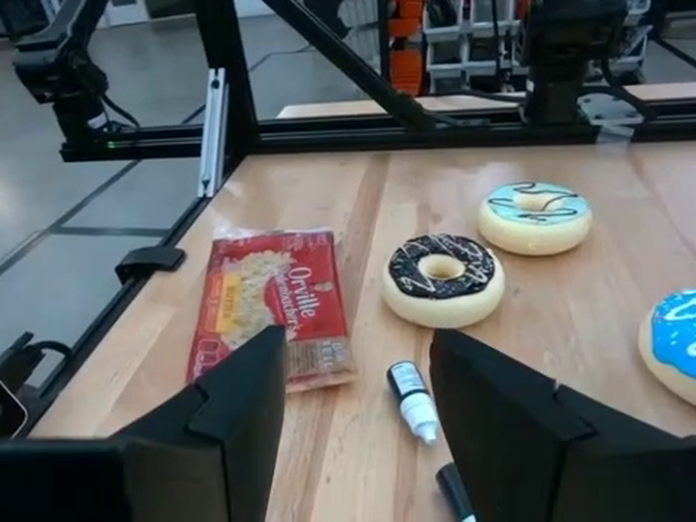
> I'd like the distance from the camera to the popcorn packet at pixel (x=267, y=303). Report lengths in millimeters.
331 millimeters
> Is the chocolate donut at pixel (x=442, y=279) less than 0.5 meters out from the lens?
yes
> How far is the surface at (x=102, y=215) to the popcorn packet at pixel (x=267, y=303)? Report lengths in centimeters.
228.5 centimeters
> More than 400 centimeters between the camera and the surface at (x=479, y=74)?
no
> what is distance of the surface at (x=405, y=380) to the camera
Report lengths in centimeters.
26.3 centimeters
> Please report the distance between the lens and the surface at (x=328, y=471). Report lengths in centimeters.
24.0 centimeters
